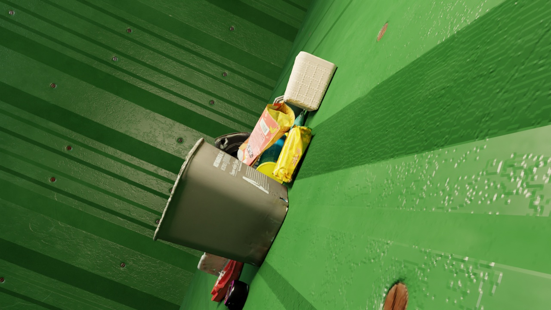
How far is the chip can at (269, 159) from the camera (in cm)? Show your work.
Edges: (284, 135), (281, 183)
Real size across the line of sight ≈ 12.5 cm
Size in the image = √((284 - 281)² + (183 - 135)²) = 48 px
Focal length ≈ 390 px
Depth = focal length × real size / size in the image = 390 × 12.5 / 48 = 101.6 cm
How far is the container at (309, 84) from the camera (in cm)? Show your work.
Edges: (318, 57), (297, 107)
Real size across the line of sight ≈ 12.7 cm
Size in the image = √((318 - 297)² + (107 - 57)²) = 54 px
Depth = focal length × real size / size in the image = 390 × 12.7 / 54 = 91.7 cm
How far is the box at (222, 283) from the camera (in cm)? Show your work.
Edges: (224, 257), (212, 300)
Real size across the line of sight ≈ 11.9 cm
Size in the image = √((224 - 212)² + (300 - 257)²) = 45 px
Depth = focal length × real size / size in the image = 390 × 11.9 / 45 = 103.1 cm
